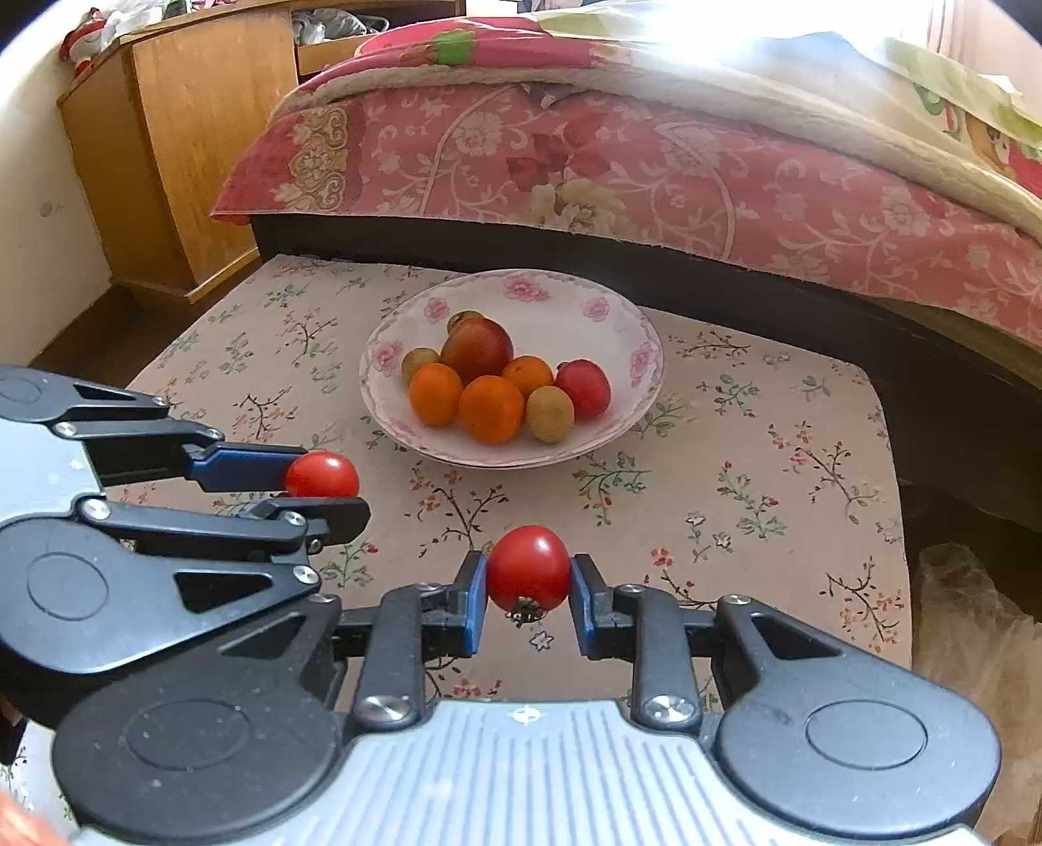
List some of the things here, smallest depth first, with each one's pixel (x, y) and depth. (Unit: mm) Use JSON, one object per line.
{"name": "bed", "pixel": [876, 209], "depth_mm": 236}
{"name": "orange fruit", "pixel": [491, 409], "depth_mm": 248}
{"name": "small brown fruit", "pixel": [550, 415], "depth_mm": 249}
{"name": "orange fruit", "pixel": [435, 390], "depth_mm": 260}
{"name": "red apple", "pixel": [588, 387], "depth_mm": 261}
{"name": "orange fruit", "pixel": [529, 373], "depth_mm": 266}
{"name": "red apple", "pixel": [476, 347], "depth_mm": 272}
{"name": "small brown fruit", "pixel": [418, 357], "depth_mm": 280}
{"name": "pink floral bedspread", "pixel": [531, 153], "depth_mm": 316}
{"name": "white floral plate", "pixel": [556, 317], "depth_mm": 332}

